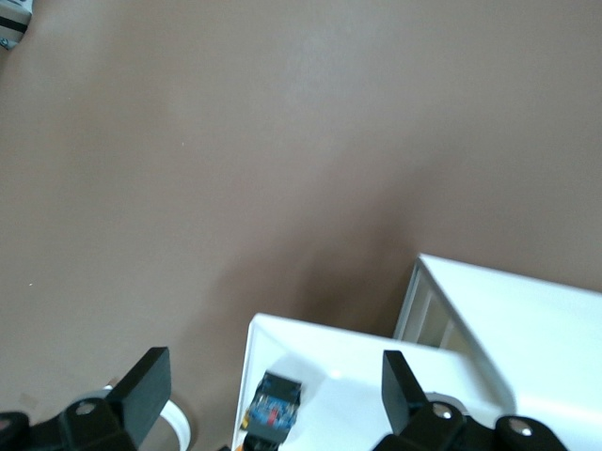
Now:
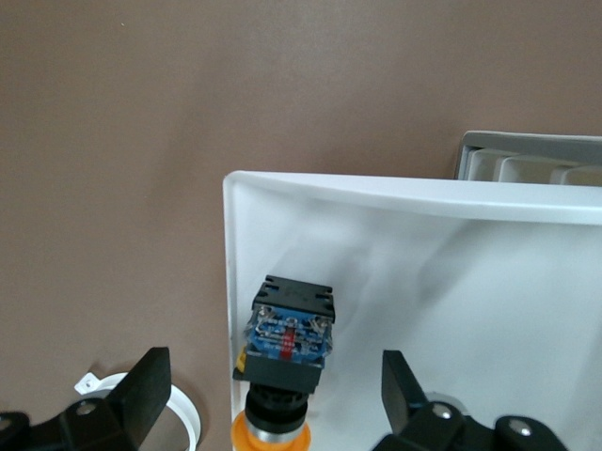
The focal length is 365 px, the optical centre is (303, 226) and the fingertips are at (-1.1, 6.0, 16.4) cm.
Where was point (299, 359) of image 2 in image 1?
[277, 425]
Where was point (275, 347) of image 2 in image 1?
[265, 416]
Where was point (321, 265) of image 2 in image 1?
[297, 368]
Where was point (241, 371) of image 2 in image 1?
[244, 427]
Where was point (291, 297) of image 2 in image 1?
[277, 390]
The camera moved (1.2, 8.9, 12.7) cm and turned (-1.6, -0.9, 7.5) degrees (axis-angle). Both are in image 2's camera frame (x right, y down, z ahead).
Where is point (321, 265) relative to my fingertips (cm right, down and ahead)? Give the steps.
Match in image 1: (297, 368)
Lens distortion: small
With the camera's turn undone = (297, 368) rotated by (1.6, 0.9, -7.5) degrees = (320, 356)
Shift in y = 356 - 265 = 91 px
Pixels from centre = 356 - 226 = 130 px
Depth = (focal length · move down - pixels from centre · move ahead) / shift = (365 · 8.9 - 130 · 12.7) / 91 = (3248.5 - 1651) / 91 = 1597.5 / 91 = 17.6 cm
Right of the camera = (x - centre x) · depth / focal length = (321 - 303) · 17.6 / 365 = 0.9 cm
Down from the camera = (y - centre y) · depth / focal length = (265 - 226) · 17.6 / 365 = 1.9 cm
Offset = (right, down, depth) - fingertips = (0.9, 1.9, 17.6) - (-1.1, 6.0, 16.4) = (2.0, -4.1, 1.2) cm
If I closed now, would that point be between the fingertips? no
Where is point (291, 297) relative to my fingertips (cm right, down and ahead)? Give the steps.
Match in image 1: (277, 390)
Lens distortion: small
With the camera's turn undone = (277, 390) rotated by (1.6, 0.9, -7.5) degrees = (304, 379)
Shift in y = 379 - 297 = 82 px
Pixels from centre = 379 - 226 = 153 px
Depth = (focal length · move down - pixels from centre · move ahead) / shift = (365 · 8.9 - 153 · 12.7) / 82 = (3248.5 - 1943.1) / 82 = 1305.4 / 82 = 15.9 cm
Right of the camera = (x - centre x) · depth / focal length = (291 - 303) · 15.9 / 365 = -0.5 cm
Down from the camera = (y - centre y) · depth / focal length = (297 - 226) · 15.9 / 365 = 3.1 cm
Offset = (right, down, depth) - fingertips = (-0.5, 3.1, 15.9) - (-1.1, 6.0, 16.4) = (0.6, -2.9, -0.5) cm
If I closed now, would that point be between the fingertips? no
